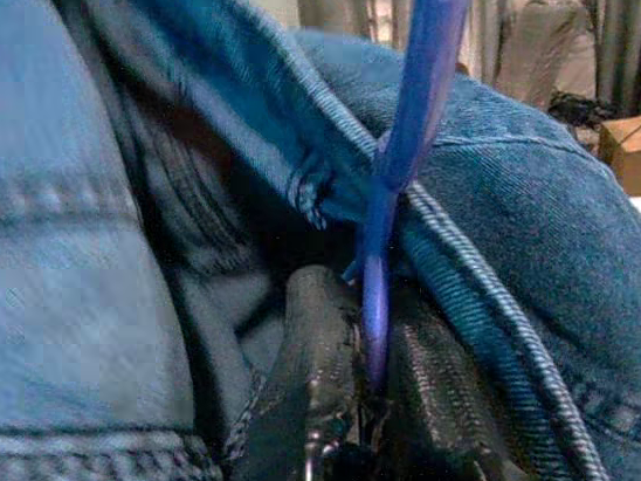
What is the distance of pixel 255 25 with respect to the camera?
0.338 feet

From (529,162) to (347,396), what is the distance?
68mm

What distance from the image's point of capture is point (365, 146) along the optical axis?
0.088m

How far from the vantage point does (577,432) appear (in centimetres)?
7.5

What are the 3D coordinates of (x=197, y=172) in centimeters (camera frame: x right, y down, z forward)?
(-3.8, -2.1, 14.7)

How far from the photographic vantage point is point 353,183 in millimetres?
97

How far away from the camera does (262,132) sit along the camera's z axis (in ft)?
0.388

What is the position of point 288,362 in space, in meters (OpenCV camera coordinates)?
(-0.005, 0.017, 0.067)

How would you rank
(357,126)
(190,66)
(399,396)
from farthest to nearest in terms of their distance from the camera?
(190,66) > (357,126) > (399,396)

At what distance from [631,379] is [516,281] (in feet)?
0.096

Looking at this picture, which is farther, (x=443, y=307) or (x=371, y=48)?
(x=371, y=48)

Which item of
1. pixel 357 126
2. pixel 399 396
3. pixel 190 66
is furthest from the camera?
pixel 190 66

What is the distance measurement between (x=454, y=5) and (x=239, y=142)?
0.079 meters

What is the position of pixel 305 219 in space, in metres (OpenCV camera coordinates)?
(-0.004, -0.005, 0.123)

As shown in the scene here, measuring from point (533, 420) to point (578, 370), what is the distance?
0.96 inches

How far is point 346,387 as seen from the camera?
0.062m

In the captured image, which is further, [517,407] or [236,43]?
[236,43]

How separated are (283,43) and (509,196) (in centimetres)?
5.7

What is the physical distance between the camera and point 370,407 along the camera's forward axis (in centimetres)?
6.6

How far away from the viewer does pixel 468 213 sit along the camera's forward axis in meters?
0.100

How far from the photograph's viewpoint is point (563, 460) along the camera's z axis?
7.5 centimetres

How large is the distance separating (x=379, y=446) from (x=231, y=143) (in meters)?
0.092

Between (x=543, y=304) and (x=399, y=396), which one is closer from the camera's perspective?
(x=399, y=396)
